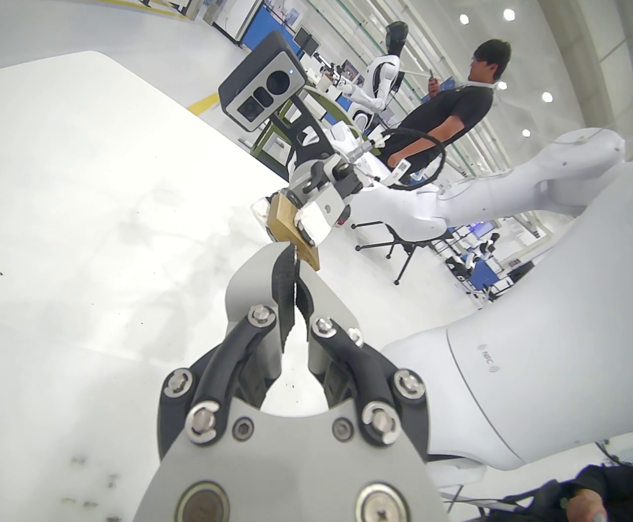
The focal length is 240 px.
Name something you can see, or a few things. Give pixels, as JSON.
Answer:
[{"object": "small metal key", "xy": [295, 252]}]

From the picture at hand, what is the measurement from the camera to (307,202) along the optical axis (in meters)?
0.154

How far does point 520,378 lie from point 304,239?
1.107 feet

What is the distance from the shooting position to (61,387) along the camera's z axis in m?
0.159

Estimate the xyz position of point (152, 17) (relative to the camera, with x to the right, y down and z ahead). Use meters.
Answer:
(-1.877, -3.140, 2.693)

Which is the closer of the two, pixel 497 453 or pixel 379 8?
pixel 497 453

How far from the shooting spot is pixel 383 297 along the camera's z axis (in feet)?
7.585

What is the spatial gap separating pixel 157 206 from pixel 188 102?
90.37 inches

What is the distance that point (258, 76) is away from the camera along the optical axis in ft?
0.548

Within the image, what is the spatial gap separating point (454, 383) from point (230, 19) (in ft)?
19.747

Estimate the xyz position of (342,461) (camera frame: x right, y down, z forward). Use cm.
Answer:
(1.0, 4.5, 5.2)

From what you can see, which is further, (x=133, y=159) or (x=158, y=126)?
(x=158, y=126)

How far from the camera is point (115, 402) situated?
17.7 cm

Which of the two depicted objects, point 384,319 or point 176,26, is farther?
point 176,26

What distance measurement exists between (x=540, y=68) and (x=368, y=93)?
3713 millimetres

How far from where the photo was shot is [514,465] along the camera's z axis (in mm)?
274

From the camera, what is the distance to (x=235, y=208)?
0.440m

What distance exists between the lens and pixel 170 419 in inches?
2.50
